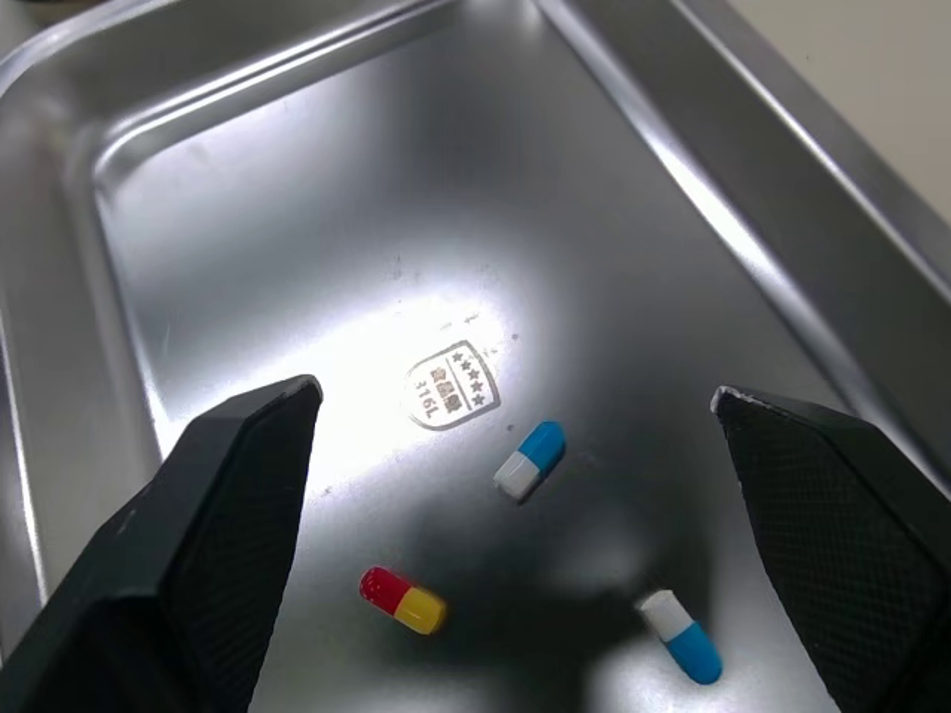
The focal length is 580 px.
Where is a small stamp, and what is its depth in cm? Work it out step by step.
Position in the image: (453, 383)
Edge pixels: (406, 408), (488, 367)
Size in the image = √((488 − 406)² + (408 − 367)²) = 92 px
Actual size ≈ 2.3 cm
Depth = focal length × actual size / size in the image = 580 × 2.3 / 92 = 14.5 cm
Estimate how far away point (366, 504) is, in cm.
13.9
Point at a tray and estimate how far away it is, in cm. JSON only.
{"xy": [225, 208], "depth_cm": 17.5}
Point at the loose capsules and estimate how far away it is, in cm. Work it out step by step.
Position in the image: (531, 459)
Edge pixels: (507, 492), (561, 426)
Size in the image = √((561 − 507)² + (492 − 426)²) = 85 px
Actual size ≈ 2.0 cm
Depth = focal length × actual size / size in the image = 580 × 2.0 / 85 = 13.6 cm
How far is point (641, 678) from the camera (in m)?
0.12
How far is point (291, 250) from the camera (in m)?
0.17
